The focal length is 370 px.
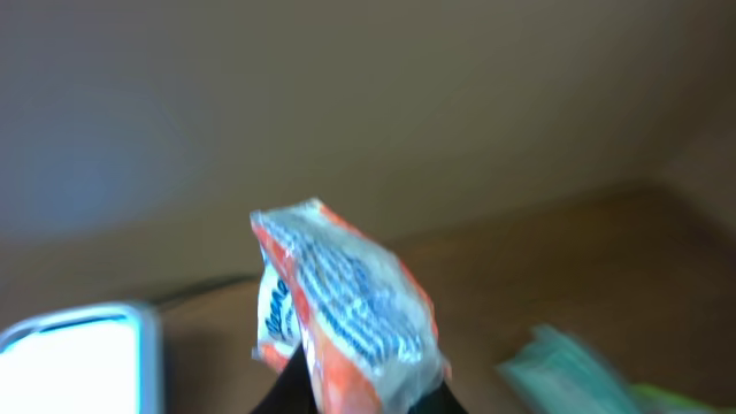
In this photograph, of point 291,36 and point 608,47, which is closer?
point 291,36

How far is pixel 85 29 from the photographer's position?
0.19m

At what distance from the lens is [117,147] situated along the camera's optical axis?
0.798 feet

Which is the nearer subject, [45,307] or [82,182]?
[82,182]

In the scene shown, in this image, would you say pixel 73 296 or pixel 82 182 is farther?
pixel 73 296

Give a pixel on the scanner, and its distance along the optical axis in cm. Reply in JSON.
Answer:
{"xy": [75, 357], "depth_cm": 26.1}

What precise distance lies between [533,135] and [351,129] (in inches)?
8.49

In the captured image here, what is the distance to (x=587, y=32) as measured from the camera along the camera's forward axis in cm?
31.9

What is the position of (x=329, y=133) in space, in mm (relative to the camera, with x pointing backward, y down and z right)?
(-299, -57, -28)

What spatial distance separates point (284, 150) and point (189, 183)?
3.02 inches

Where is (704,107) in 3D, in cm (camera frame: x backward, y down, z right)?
(-49.5, -13.2, 45.5)

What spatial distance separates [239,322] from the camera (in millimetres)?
376

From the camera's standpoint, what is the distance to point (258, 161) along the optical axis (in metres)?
0.29

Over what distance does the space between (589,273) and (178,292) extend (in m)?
0.49

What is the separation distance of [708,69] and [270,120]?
0.51m

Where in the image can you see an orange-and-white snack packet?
(345,305)

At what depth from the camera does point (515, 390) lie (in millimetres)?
66

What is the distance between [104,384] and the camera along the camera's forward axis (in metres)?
0.26

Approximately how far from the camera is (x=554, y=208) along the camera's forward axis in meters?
0.56
